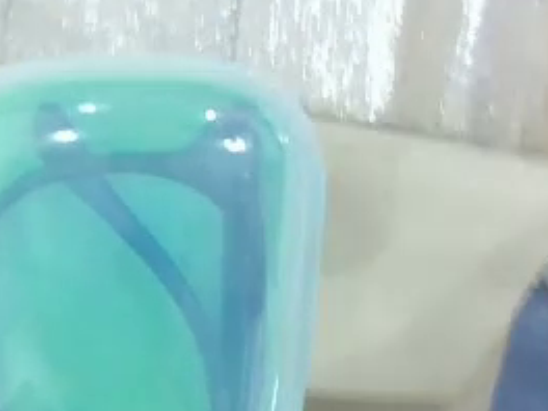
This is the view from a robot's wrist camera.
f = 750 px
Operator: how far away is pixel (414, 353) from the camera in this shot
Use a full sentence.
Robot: From the look of it, pixel (414, 353) is 31.4 centimetres from the camera.
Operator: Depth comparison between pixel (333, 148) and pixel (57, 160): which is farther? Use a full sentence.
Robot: Of pixel (333, 148) and pixel (57, 160), the one sitting further away is pixel (333, 148).
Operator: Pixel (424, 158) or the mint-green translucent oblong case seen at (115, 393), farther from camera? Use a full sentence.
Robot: In terms of distance to the camera, between pixel (424, 158) and the mint-green translucent oblong case seen at (115, 393) the larger belongs to pixel (424, 158).
